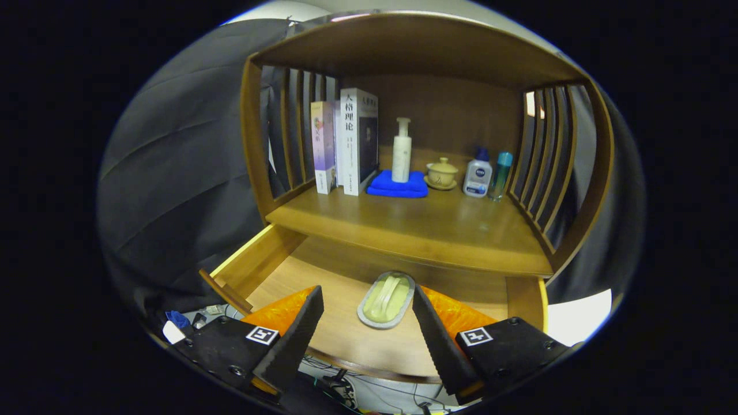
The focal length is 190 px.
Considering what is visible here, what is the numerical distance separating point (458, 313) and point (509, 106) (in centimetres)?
55.6

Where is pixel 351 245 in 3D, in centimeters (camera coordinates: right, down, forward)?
(-3.2, 5.2, 28.4)

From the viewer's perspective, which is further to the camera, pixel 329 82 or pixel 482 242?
pixel 329 82

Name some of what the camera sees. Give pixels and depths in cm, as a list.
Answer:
- white pump bottle (402, 151): 43.2 cm
- countertop stand books (345, 141): 36.5 cm
- saucer (440, 187): 44.2 cm
- oval grey dish (384, 300): 26.9 cm
- folded blue cloth (398, 185): 41.6 cm
- wooden drawer (271, 263): 34.7 cm

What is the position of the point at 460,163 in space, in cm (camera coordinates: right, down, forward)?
(24.7, -16.4, 46.9)

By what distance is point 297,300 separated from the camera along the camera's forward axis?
0.365 ft

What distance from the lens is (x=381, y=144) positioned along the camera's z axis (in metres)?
0.52

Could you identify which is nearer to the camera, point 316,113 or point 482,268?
point 482,268

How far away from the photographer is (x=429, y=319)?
0.10 metres

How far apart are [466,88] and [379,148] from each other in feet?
1.11

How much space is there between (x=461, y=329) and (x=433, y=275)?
0.996 feet

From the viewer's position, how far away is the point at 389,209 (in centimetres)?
37.3

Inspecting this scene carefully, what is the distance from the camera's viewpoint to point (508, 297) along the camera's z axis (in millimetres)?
276

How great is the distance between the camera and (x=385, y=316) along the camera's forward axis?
255 millimetres

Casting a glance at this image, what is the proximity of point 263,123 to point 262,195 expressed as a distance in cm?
70.9

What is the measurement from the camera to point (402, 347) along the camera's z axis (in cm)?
21.8

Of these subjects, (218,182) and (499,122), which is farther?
(218,182)

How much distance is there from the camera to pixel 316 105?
32.1 cm
